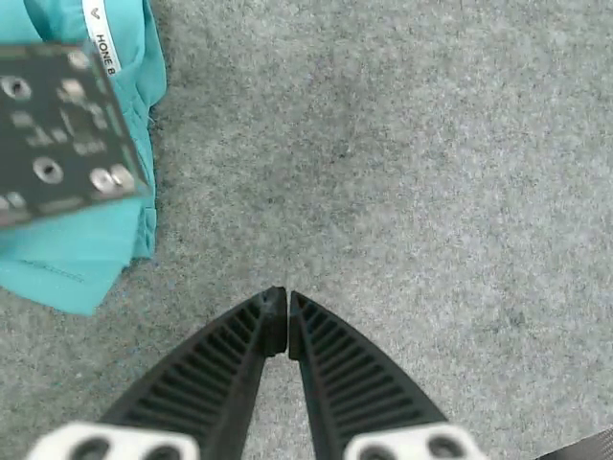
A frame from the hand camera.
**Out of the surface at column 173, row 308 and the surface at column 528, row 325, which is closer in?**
The surface at column 173, row 308 is the nearer one.

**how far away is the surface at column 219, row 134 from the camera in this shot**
It's roughly 0.26 meters from the lens.

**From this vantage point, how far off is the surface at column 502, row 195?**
0.31 meters, roughly.

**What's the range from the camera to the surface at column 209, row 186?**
0.25 meters.

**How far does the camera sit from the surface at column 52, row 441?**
Somewhere near 0.07 meters.

